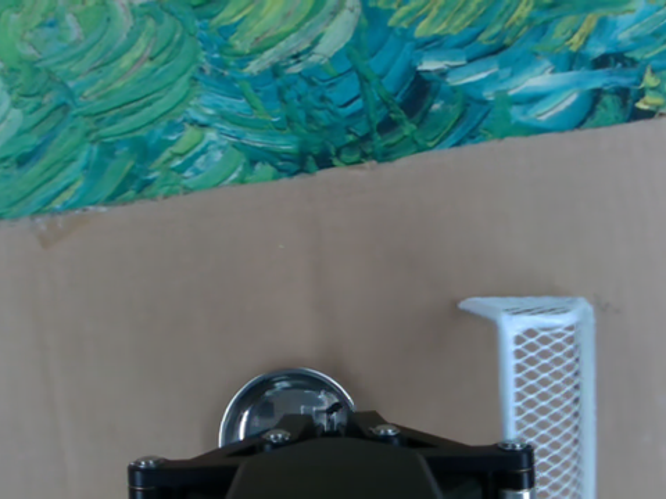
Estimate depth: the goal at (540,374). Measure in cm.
About 28.0 centimetres.
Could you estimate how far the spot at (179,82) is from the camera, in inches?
About 11.2 inches.
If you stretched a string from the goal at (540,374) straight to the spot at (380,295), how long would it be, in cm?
About 7.9 centimetres.
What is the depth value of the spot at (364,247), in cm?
About 28.5 centimetres.
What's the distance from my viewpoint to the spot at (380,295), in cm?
About 28.4 centimetres.
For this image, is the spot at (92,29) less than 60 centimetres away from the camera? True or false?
True.
